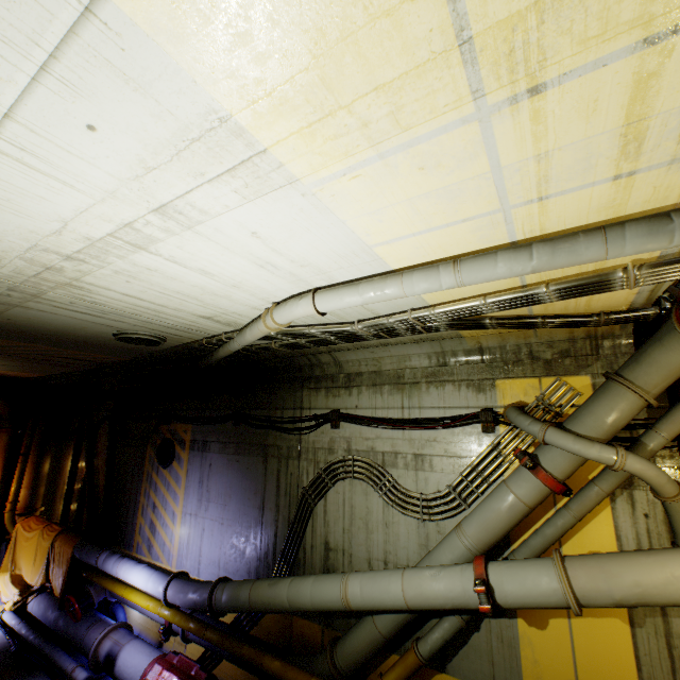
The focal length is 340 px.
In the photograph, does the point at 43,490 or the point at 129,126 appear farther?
the point at 43,490

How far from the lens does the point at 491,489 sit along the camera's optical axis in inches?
215

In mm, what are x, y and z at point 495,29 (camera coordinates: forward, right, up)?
(1283, 587, 1173)

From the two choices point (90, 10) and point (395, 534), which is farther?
point (395, 534)

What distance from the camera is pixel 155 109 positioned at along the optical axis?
164cm

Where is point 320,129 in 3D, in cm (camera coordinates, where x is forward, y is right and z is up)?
(173, -10, 107)

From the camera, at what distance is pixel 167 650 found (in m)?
8.32

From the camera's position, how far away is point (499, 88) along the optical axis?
151cm

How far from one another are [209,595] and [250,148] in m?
7.70

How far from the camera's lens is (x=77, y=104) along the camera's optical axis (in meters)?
1.62

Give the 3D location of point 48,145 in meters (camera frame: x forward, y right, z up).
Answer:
(1.86, -1.59, 1.07)

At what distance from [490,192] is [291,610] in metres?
6.62

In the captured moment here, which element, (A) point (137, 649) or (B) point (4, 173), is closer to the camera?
(B) point (4, 173)

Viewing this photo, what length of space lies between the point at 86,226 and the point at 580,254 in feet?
12.2

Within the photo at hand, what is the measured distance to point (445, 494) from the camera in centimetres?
574

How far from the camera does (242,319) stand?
16.3ft

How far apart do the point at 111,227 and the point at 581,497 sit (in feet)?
20.2

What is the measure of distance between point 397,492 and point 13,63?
6.61 meters

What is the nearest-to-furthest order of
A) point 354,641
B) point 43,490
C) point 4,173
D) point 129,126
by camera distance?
point 129,126, point 4,173, point 354,641, point 43,490

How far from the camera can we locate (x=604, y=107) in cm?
159

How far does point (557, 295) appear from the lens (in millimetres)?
3521

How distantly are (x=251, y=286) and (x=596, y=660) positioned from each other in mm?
6471

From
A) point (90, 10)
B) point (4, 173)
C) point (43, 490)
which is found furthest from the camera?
point (43, 490)
